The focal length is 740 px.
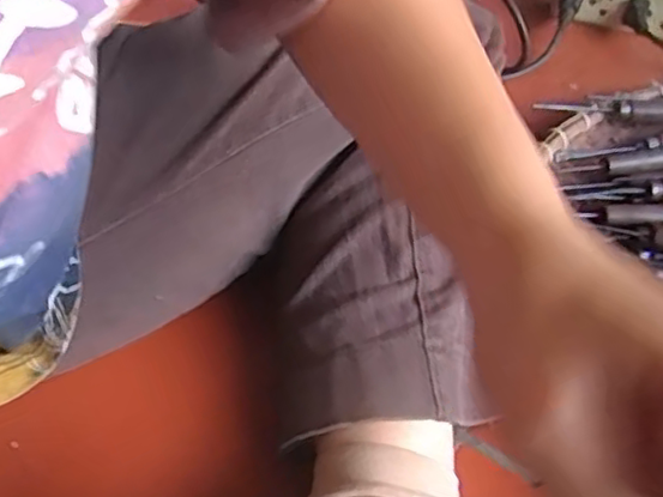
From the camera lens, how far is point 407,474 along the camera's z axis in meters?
0.338

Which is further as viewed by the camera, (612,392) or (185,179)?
(185,179)

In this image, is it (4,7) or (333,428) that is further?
(333,428)

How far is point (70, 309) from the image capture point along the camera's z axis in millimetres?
353

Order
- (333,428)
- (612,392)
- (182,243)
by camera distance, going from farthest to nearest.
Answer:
(182,243) → (333,428) → (612,392)

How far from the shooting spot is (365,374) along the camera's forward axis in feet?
1.217

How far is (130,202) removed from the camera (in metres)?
0.373

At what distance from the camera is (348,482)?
13.13 inches

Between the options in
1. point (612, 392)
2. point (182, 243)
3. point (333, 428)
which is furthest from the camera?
point (182, 243)

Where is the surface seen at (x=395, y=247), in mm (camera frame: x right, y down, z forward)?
(33, 0, 408)

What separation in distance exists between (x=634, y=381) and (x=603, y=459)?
0.019m

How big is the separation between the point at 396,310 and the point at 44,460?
0.204 meters

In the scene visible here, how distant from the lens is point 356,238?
16.32 inches

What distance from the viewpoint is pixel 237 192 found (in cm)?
40.2

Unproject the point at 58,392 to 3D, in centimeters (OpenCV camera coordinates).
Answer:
(-15.6, 8.2, 40.6)

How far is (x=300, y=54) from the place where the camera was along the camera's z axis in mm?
324

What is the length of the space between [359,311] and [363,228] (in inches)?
2.02

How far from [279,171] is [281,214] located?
0.124ft

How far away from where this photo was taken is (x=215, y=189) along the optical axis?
1.303 ft

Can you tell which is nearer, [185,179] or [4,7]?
[4,7]

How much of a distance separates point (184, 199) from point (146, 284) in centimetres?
5.0

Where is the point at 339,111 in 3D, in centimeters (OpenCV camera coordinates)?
(0.2, -5.6, 30.6)

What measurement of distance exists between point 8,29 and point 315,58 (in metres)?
0.140
